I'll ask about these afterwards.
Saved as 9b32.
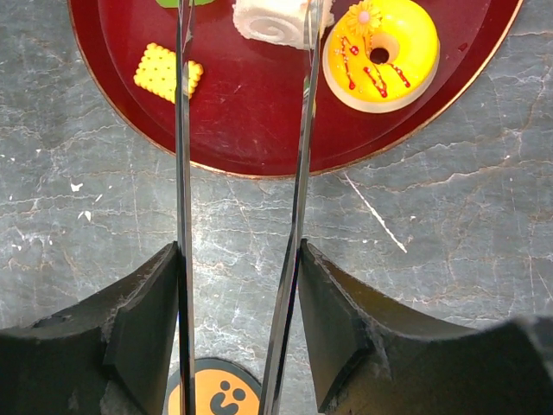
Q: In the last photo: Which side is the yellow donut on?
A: right
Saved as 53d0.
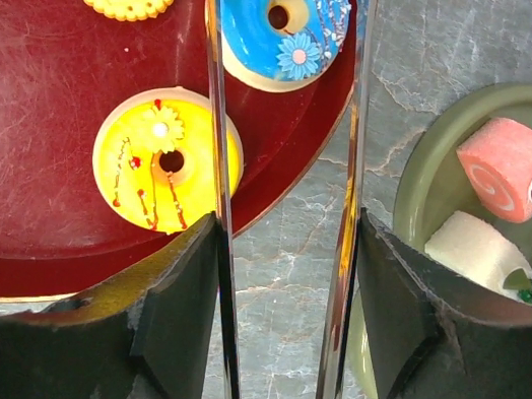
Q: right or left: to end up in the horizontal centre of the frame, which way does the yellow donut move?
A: right
